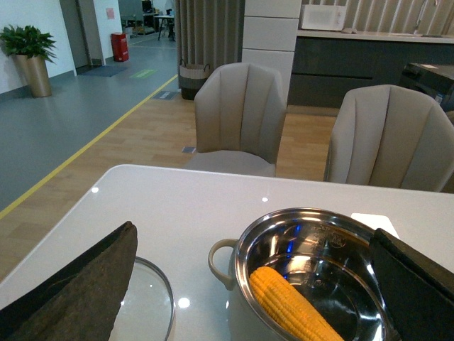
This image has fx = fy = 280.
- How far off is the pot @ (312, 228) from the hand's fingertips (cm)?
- 37.5 cm
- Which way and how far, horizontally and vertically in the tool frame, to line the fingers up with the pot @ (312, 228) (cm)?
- right 12.7 cm, down 22.8 cm
